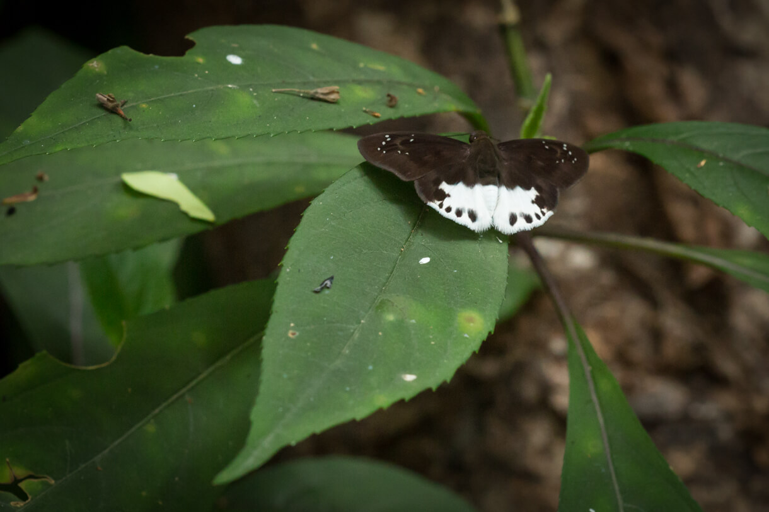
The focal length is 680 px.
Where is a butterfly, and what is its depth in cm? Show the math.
Position in the image: (479, 175)
Opposite edges: (362, 154), (572, 184)
Apparent size = sqrt((572 - 362)**2 + (184 - 154)**2) = 212 px
True size ~ 4.0 cm
Distance = focal length * true size / apparent size = 680 * 4.0 / 212 = 12.8 cm
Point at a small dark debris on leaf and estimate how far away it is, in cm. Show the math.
Position in the image: (317, 93)
Opposite edges: (272, 91), (338, 94)
Apparent size = sqrt((338 - 272)**2 + (94 - 91)**2) = 66 px
True size ~ 1.3 cm
Distance = focal length * true size / apparent size = 680 * 1.3 / 66 = 13.4 cm
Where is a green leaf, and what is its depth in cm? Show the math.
Position in the image: (369, 310)
Opposite edges: (224, 481), (445, 220)
Apparent size = sqrt((445 - 224)**2 + (481 - 220)**2) = 342 px
True size ~ 5.6 cm
Distance = focal length * true size / apparent size = 680 * 5.6 / 342 = 11.1 cm
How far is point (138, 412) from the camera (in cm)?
14.4
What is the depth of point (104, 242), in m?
0.162
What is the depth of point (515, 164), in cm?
13.6
